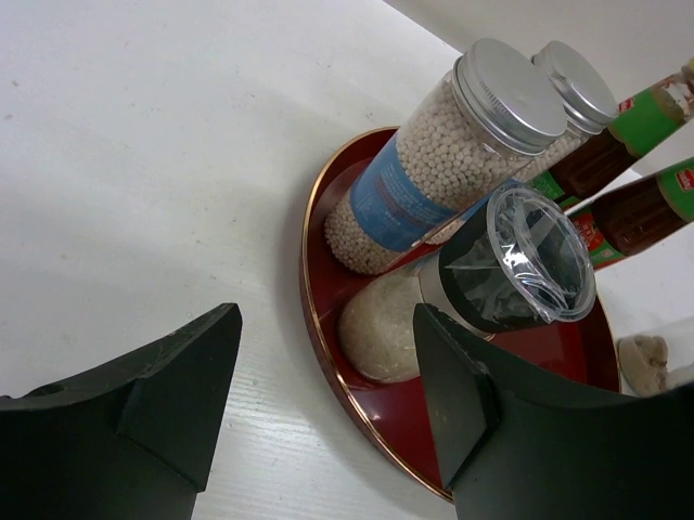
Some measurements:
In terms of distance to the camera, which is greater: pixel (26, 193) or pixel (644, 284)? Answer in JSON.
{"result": "pixel (644, 284)"}
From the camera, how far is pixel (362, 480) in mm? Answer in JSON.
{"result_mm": 235}
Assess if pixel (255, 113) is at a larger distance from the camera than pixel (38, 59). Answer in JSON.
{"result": true}
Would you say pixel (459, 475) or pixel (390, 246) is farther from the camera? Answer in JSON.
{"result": "pixel (390, 246)"}
